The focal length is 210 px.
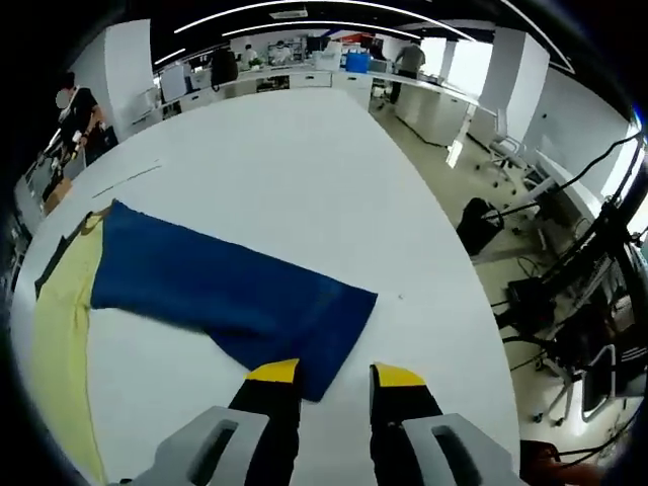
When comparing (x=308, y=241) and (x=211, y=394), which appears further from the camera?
(x=308, y=241)

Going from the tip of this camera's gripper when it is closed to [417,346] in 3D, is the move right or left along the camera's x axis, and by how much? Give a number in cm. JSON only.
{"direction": "right", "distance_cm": 4.8}

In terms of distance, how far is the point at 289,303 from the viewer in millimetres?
141

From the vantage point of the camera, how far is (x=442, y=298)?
0.16m

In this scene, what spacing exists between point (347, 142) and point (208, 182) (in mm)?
231

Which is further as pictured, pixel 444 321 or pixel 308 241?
pixel 308 241

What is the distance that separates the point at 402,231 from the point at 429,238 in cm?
2.9

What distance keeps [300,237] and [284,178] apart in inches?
4.18

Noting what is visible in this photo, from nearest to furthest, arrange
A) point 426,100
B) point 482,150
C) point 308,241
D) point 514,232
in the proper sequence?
point 308,241, point 514,232, point 426,100, point 482,150

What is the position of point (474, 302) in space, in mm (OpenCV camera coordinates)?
(124, 34, 155)

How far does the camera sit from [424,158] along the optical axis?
1981 mm

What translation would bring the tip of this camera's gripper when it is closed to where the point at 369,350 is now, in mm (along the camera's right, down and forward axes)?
(13, 2, 3)

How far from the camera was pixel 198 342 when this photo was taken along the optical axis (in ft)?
0.38

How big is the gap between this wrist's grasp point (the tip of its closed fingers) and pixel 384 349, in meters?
0.02

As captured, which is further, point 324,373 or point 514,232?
point 514,232

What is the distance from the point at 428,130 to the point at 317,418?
2.92 metres

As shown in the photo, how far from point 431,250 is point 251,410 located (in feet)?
0.62

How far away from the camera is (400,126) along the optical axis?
2.48 meters

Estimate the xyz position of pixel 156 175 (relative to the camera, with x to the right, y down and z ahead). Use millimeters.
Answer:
(-333, -165, 280)

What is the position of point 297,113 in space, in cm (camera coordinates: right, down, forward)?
(-8.3, -35.7, 41.9)

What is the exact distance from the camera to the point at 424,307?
0.500 feet

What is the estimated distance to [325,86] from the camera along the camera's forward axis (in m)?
1.52

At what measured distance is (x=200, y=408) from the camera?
9.4 centimetres

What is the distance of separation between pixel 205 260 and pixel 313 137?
290mm

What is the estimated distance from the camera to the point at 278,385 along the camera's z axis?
3.06 inches

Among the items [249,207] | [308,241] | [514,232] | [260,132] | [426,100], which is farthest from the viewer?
[426,100]

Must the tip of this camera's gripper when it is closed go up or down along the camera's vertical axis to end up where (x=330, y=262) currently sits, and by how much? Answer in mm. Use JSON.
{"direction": "up", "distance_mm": 55}
